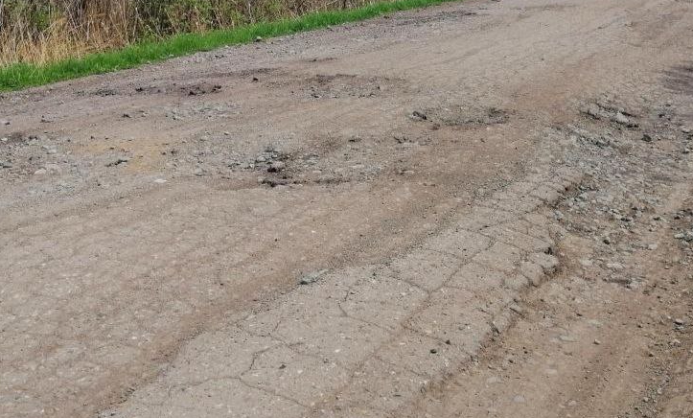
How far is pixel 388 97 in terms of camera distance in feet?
26.6

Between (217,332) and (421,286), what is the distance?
43.6 inches

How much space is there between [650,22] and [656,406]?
32.5ft

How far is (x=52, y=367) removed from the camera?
3796 millimetres

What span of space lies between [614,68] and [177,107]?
4.71 meters

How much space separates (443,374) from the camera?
153 inches

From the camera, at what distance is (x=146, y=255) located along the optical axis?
4.82 metres

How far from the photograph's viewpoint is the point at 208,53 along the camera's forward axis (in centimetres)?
1130

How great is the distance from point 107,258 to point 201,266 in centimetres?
51

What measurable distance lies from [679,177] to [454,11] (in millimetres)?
8173

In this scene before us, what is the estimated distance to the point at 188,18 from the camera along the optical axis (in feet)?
44.4

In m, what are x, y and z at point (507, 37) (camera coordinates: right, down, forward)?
(2.05, -2.17, 11.11)

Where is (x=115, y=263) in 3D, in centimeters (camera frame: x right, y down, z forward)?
(-122, 29, 473)

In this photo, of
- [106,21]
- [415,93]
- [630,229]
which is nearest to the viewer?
[630,229]

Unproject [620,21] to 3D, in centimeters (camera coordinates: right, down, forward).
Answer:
(394, -270, 1248)

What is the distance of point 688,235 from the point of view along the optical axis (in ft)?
18.4

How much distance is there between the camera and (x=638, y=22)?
41.0 ft

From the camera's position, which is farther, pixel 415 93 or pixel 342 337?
pixel 415 93

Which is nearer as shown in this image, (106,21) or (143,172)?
(143,172)

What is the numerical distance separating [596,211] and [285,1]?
33.8 ft

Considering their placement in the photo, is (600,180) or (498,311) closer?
(498,311)

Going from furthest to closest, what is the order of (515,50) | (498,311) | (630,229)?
(515,50), (630,229), (498,311)

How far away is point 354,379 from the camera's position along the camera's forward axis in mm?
3754
